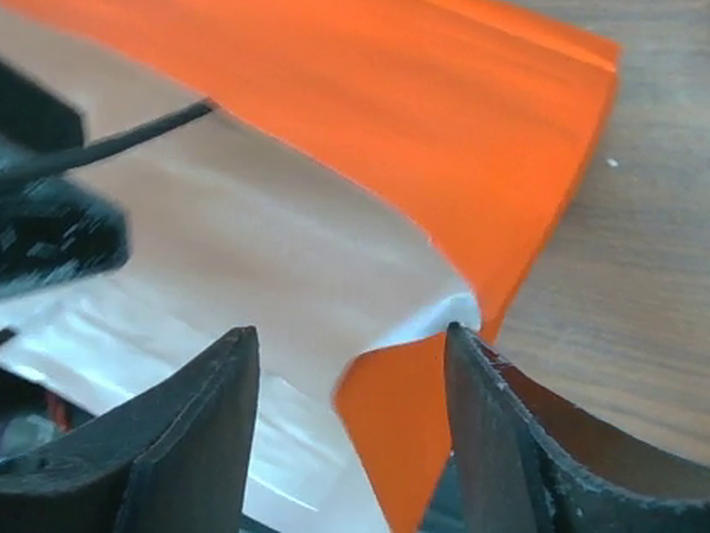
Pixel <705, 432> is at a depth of 384 millimeters.
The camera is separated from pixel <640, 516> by 49 millimeters.
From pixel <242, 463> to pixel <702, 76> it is 349 millimeters.
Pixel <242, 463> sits 126 millimeters from the camera.
